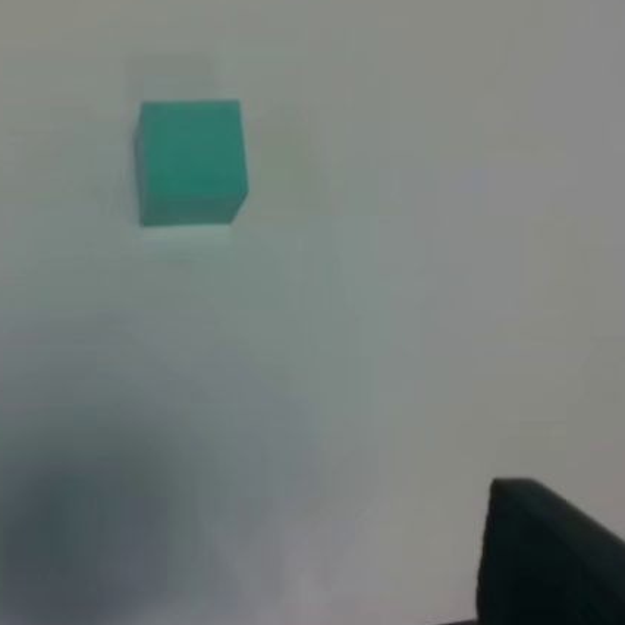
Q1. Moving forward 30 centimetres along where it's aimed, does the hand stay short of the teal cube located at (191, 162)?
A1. no

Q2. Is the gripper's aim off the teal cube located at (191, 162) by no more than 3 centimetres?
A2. yes

